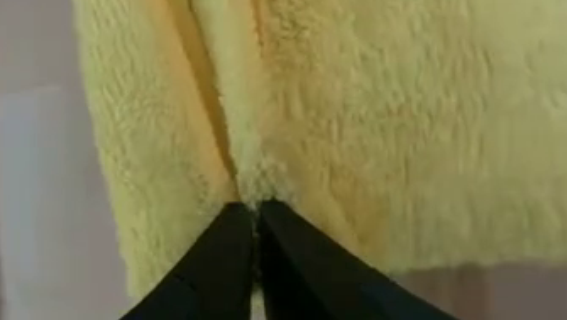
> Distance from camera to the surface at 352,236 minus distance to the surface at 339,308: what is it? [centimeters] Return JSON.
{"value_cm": 4.2}
